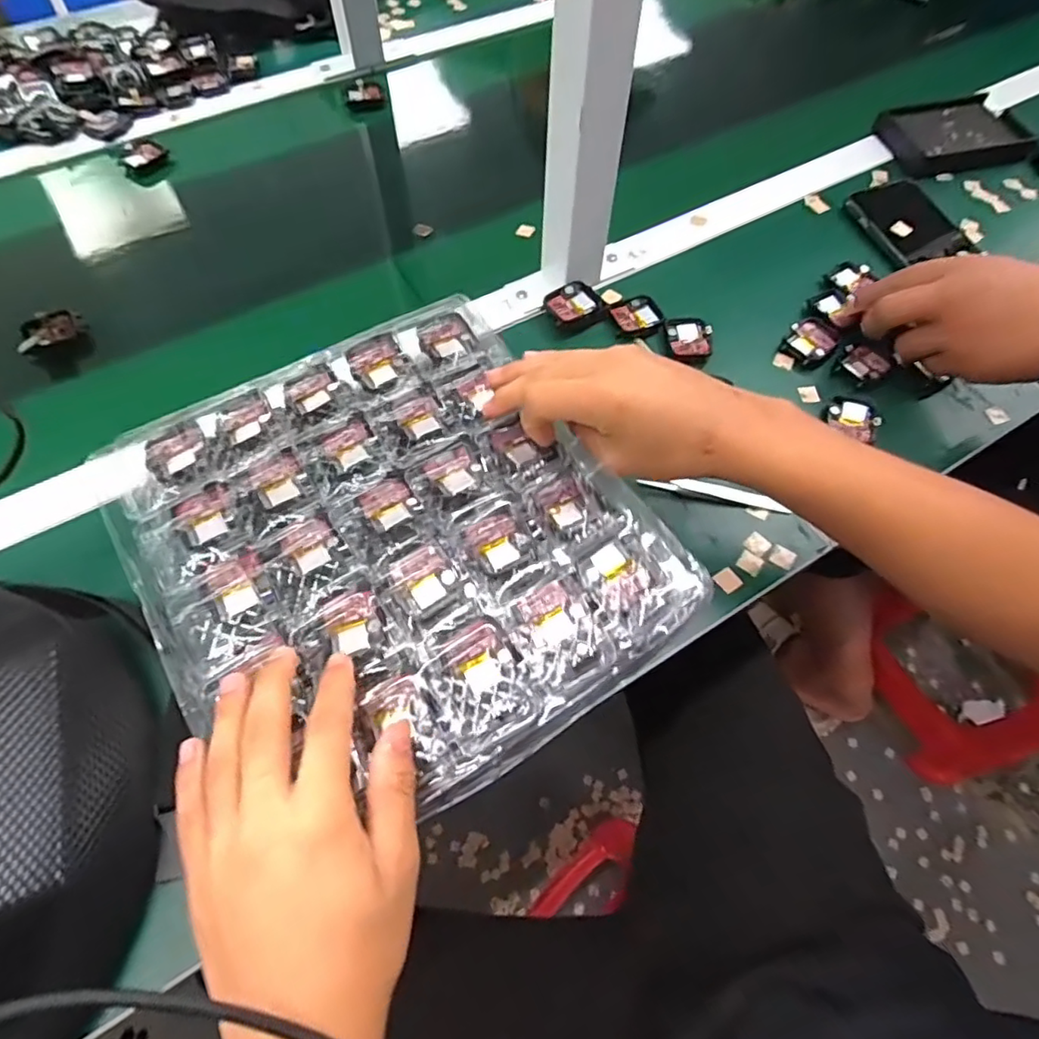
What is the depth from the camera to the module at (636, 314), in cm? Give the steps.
Opposite edges: (609, 316), (663, 317)
Real span parallel to the image plane ≈ 4.8 cm
Span in pixels = sqrt((663 - 609)^2 + (317 - 316)^2) = 54 px
Focal length ≈ 590 px
Distance = focal length * real span / span in pixels = 590 * 4.8 / 54 = 52.4 cm
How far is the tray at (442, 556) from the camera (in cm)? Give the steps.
Opposite edges: (191, 732), (572, 442)
Real span parallel to the image plane ≈ 28.6 cm
Span in pixels = sqrt((572 - 191)^2 + (732 - 442)^2) = 479 px
Distance = focal length * real span / span in pixels = 590 * 28.6 / 479 = 35.2 cm
